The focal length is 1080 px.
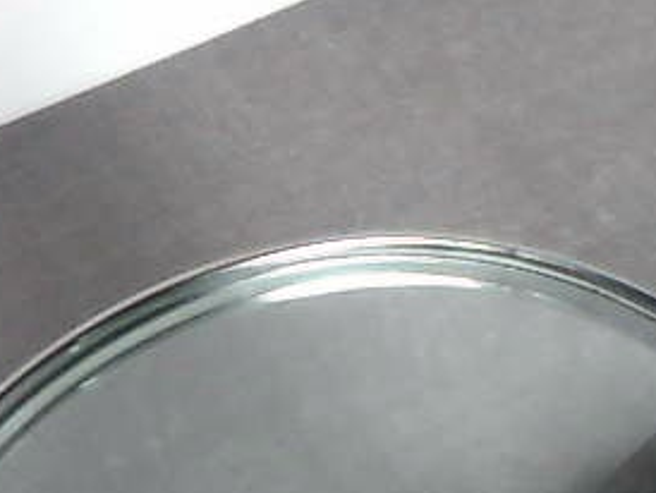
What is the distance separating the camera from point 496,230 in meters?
0.57

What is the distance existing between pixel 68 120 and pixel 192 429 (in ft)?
1.60

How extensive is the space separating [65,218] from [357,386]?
441 millimetres

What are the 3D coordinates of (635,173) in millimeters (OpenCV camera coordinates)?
(170, -41, 594)

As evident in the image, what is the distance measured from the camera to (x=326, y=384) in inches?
6.58

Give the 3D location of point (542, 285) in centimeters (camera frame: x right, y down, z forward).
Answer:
(3.4, 0.6, 17.1)

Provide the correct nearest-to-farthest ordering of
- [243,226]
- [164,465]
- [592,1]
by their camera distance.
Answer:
1. [164,465]
2. [243,226]
3. [592,1]

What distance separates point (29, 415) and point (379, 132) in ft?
1.55

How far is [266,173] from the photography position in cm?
60.2

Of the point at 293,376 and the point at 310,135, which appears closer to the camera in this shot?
the point at 293,376

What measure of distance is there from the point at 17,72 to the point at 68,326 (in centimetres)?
14.3

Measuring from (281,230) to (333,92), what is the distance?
0.328 ft

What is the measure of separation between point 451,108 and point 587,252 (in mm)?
121

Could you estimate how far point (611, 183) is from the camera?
1.936 feet

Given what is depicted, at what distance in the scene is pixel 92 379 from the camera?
0.525ft

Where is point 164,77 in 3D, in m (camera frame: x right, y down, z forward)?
(-0.091, -0.094, 0.641)

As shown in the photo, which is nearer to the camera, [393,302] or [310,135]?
[393,302]

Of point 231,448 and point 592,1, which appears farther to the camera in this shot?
point 592,1

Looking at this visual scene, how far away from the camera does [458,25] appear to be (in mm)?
663

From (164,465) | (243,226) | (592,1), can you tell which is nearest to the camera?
(164,465)

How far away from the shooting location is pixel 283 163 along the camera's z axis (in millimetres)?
605

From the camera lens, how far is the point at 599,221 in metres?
0.58

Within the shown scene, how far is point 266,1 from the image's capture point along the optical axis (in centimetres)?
66.0
